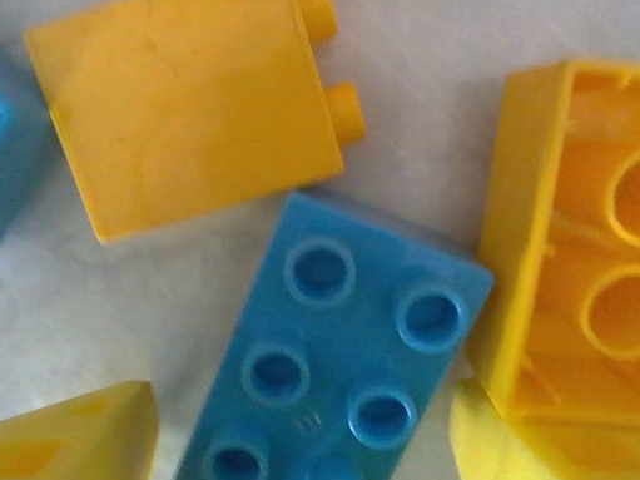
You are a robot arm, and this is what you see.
- With 12 o'clock as straight ahead, which is closer to the direction of the hollow yellow brick @ 601,243 for a viewer in front of the camera looking back at it: 3 o'clock or 9 o'clock?
= 9 o'clock
- Slicing the image top to bottom at a point between the blue brick @ 332,400 and the hollow yellow brick @ 601,243, would the hollow yellow brick @ 601,243 be in the left or right half?
= right
